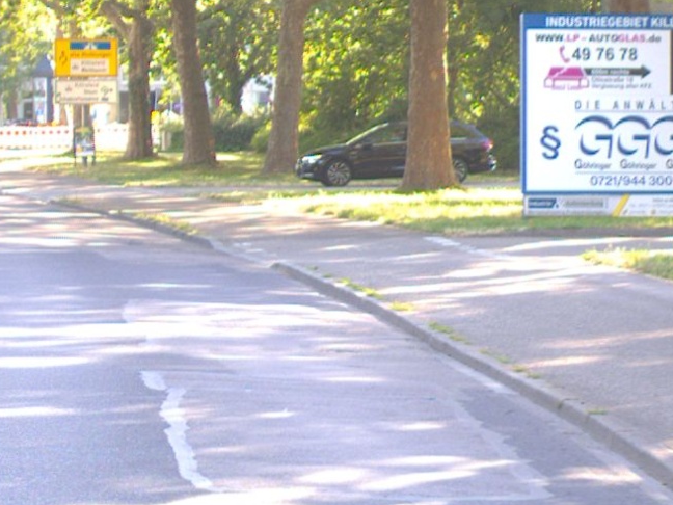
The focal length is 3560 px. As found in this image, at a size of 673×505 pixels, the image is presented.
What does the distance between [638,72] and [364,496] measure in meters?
35.2

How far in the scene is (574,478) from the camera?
15.9 metres

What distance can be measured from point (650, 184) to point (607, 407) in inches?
1197

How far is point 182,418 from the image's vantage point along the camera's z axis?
729 inches

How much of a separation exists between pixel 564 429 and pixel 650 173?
3131cm

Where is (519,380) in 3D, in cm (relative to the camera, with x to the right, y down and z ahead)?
(118, 82, 2296)

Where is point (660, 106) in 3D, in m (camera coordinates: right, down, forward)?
(4.52, -2.02, 49.75)

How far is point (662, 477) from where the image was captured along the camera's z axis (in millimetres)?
16442

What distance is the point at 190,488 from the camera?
14958 mm

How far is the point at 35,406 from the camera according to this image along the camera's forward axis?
1922cm

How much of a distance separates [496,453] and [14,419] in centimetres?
280

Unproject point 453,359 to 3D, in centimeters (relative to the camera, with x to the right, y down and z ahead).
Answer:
(81, 73, 2470)

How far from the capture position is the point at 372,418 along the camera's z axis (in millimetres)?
18835

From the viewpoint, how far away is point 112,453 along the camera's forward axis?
16.5m

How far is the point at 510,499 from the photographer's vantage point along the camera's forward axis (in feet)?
48.7

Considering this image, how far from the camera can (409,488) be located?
49.6 feet
